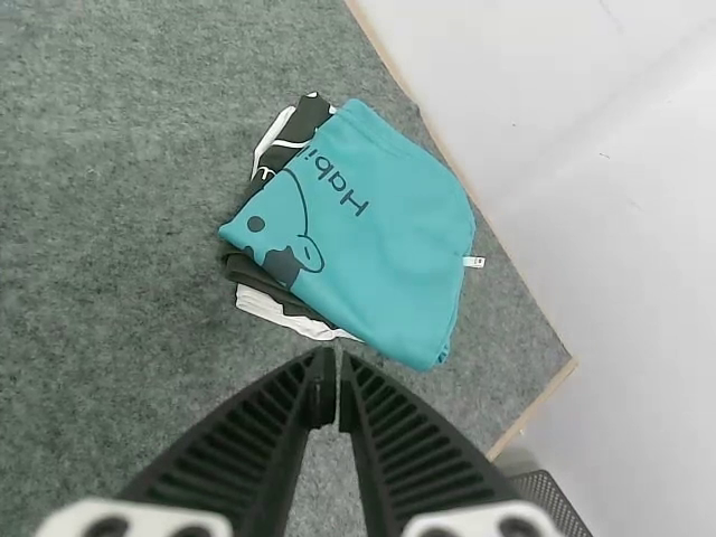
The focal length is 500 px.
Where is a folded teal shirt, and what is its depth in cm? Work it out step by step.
Position in the image: (358, 239)
Endpoints: (287, 165), (458, 299)
Size in the image = sqrt((458 - 287)**2 + (299 - 165)**2) = 217 px
True size ~ 13.9 cm
Distance = focal length * true size / size in the image = 500 * 13.9 / 217 = 32.0 cm
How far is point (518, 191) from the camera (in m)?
0.505
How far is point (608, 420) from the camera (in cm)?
54.6
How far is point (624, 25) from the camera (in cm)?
39.6
